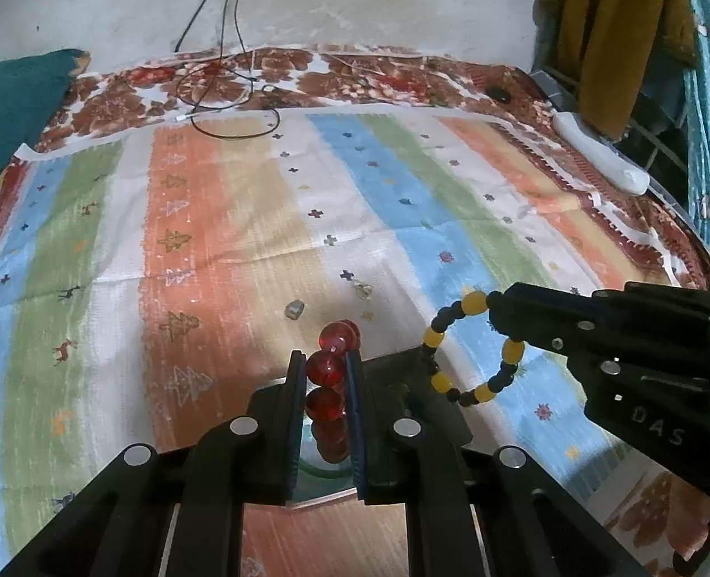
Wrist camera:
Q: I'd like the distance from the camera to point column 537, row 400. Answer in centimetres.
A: Approximately 32.2 centimeters.
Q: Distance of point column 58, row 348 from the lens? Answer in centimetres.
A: Approximately 25.5 centimeters.
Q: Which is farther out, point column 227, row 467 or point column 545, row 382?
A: Point column 545, row 382.
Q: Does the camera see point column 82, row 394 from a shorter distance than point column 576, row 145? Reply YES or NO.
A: YES.
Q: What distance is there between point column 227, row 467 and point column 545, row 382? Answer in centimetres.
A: Approximately 37.3 centimeters.
